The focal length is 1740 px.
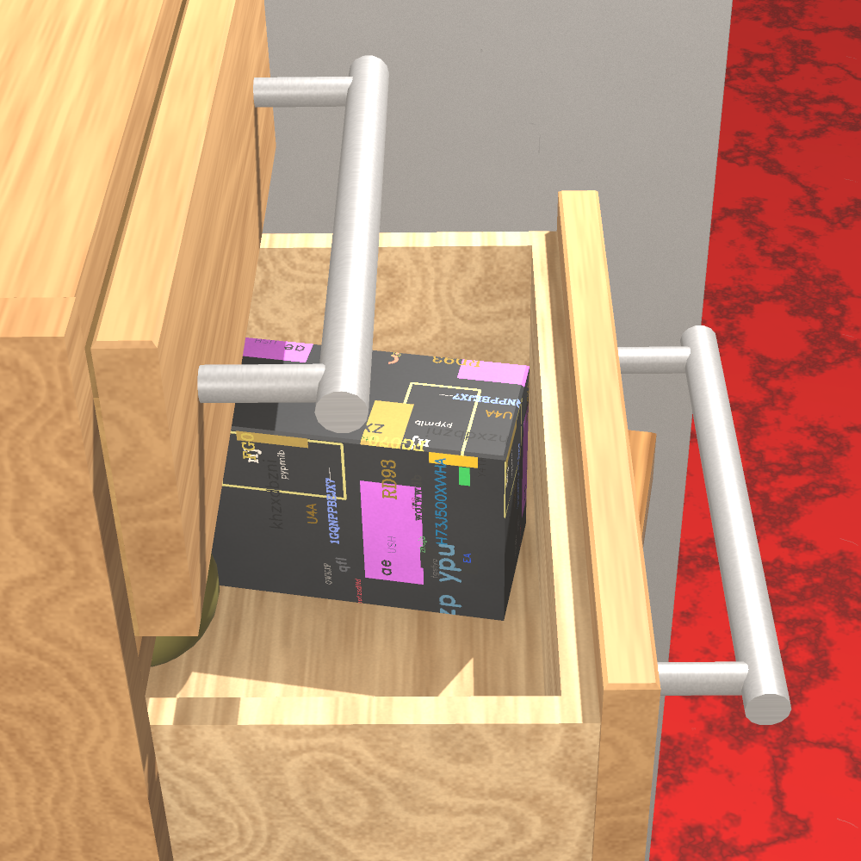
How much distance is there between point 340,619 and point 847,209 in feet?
5.989

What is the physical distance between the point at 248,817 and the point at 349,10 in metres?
0.617

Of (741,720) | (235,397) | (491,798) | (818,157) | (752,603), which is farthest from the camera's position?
(818,157)

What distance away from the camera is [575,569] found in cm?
41.4

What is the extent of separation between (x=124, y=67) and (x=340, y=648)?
0.590ft

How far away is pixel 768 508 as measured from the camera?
1.754 m

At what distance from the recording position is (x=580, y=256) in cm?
49.6

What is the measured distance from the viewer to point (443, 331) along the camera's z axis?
546 mm

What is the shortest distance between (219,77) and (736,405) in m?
1.537

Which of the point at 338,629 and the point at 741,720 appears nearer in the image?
the point at 338,629

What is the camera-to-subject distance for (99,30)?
381 millimetres

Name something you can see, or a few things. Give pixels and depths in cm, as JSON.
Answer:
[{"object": "box", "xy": [381, 488], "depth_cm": 46.2}]

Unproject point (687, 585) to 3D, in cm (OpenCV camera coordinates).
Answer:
(24.6, 14.8, 166.9)

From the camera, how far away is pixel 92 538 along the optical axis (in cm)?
31.8

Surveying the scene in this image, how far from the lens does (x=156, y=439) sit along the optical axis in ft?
1.069

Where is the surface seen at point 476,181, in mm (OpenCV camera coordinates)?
(26, -140, 980)

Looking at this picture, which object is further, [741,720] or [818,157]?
[818,157]

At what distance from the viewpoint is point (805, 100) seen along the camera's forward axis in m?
2.422
